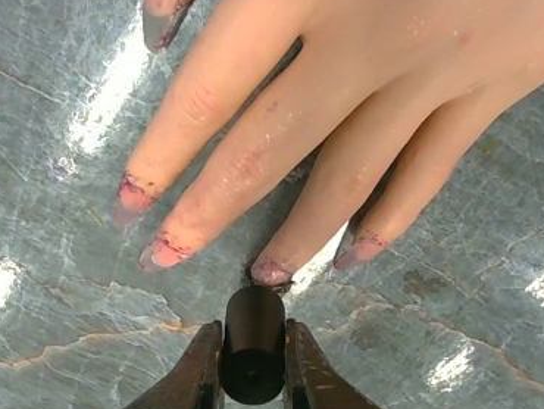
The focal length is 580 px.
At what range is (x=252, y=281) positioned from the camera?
184 mm

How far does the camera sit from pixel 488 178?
0.552 ft

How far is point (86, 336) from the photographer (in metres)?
0.194

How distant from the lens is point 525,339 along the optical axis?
7.47 inches

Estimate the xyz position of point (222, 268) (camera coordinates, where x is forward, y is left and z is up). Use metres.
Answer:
(0.182, 0.016, -0.021)

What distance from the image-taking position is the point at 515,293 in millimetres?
183

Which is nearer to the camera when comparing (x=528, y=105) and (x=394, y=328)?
(x=528, y=105)

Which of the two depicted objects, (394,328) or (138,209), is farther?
(394,328)

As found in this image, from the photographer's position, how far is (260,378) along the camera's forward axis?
0.129 meters

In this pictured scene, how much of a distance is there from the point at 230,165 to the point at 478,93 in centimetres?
5.9

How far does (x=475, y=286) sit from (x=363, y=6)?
4.05 inches

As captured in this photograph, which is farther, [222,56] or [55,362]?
[55,362]

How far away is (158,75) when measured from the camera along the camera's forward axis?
0.159 m

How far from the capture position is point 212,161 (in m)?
0.146

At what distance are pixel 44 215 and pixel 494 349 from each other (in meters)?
0.153

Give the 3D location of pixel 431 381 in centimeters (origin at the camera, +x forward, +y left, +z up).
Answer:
(19.8, -5.6, -6.2)

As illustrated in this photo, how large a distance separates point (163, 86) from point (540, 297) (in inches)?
5.24

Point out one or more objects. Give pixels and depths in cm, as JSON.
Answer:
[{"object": "thumb nail", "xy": [159, 27], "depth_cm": 14.7}, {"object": "small black brush cap", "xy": [252, 337], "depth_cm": 13.0}]
